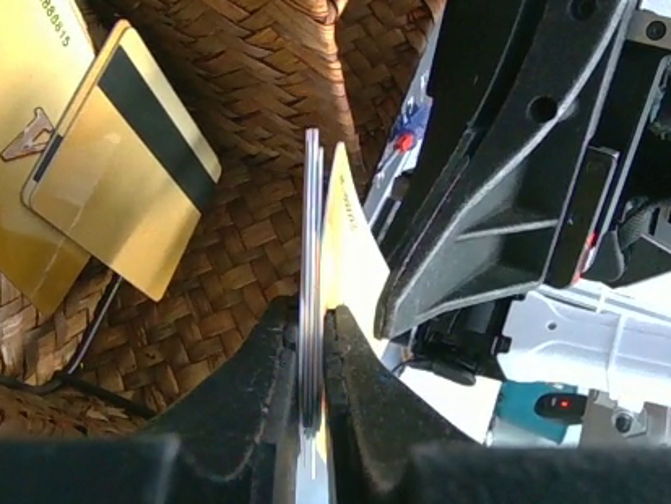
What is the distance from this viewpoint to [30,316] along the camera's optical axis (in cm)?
21.9

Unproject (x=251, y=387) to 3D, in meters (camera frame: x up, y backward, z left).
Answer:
(-0.018, -0.095, 0.011)

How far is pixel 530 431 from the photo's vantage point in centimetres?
137.0

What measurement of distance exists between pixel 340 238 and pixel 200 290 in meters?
0.115

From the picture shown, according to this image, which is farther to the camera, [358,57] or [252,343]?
[358,57]

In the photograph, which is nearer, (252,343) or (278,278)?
(252,343)

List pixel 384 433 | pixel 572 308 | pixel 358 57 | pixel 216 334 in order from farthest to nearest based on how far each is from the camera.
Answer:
pixel 572 308, pixel 358 57, pixel 216 334, pixel 384 433

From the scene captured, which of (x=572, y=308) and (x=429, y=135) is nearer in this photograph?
(x=429, y=135)

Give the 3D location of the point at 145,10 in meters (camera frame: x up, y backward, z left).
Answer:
(0.065, -0.186, 0.051)

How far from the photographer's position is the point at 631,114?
0.745ft

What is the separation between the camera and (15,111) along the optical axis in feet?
0.500

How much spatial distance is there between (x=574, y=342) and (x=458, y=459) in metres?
0.571

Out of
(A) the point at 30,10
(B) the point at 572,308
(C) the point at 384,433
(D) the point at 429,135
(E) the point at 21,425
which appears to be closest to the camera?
(C) the point at 384,433

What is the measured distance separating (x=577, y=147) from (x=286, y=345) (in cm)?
14.1

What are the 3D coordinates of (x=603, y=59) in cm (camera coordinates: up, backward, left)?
(5.9, -21.3, -8.2)

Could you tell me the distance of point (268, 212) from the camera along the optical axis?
25.7 centimetres

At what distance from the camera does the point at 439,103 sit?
223 mm

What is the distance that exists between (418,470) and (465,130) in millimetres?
187

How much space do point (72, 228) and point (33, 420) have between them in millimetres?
82

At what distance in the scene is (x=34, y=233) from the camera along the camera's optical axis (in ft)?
0.563

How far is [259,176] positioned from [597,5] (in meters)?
0.129

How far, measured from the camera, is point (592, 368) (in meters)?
0.568

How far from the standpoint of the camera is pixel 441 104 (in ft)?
0.731
